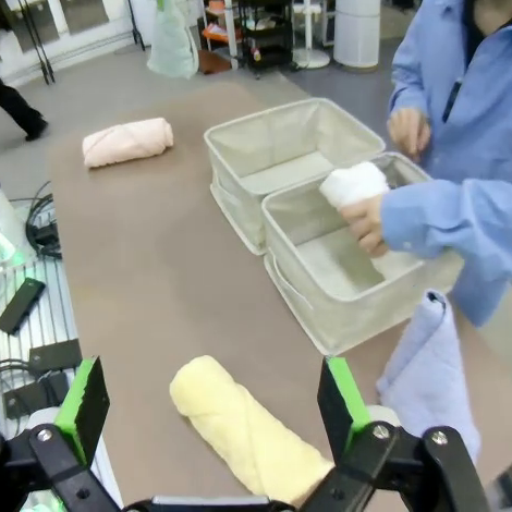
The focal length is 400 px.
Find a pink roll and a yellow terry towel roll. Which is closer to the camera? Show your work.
Pink roll: pixel (144, 138), depth ≈ 88.2 cm
Yellow terry towel roll: pixel (272, 462), depth ≈ 40.2 cm
Comparison: 40.2 < 88.2
Closer to the camera: yellow terry towel roll
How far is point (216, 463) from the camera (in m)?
0.480
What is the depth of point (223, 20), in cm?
283.0
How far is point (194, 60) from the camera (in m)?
0.701
